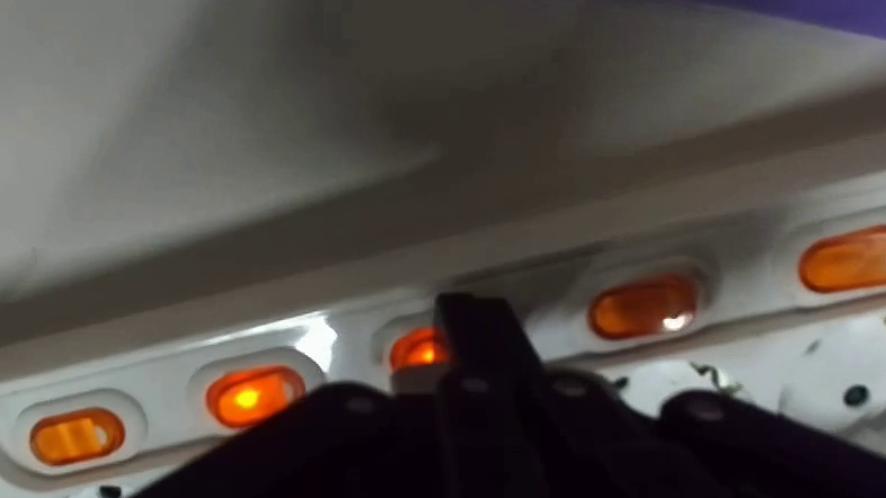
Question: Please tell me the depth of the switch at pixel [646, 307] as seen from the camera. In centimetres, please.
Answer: 16.9 centimetres

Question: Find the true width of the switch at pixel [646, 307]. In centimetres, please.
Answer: 1.2 centimetres

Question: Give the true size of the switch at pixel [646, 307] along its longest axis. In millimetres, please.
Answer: 23 millimetres

